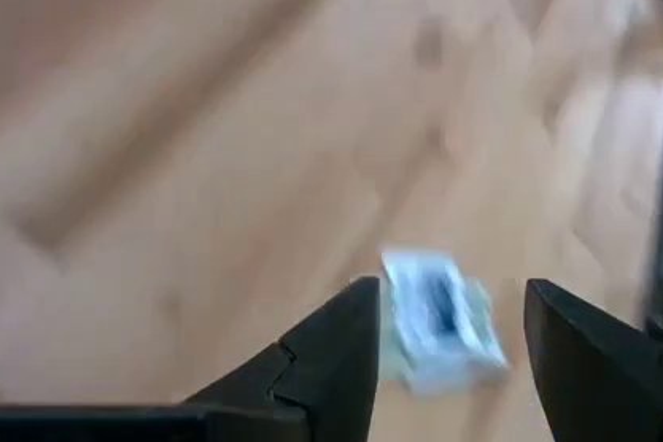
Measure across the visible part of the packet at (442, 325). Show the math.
True span ≈ 7.0 cm
Opposite edges: (442, 255), (442, 391)
Apparent span = 391 - 255 = 136 px
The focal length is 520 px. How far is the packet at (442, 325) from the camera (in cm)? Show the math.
Depth = focal length * true span / apparent span = 520 * 7.0 / 136 = 26.8 cm
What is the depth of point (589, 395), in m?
0.074
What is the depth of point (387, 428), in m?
0.232
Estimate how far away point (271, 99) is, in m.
0.241
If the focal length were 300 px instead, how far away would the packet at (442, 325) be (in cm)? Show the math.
Depth = focal length * true span / apparent span = 300 * 7.0 / 136 = 15.4 cm
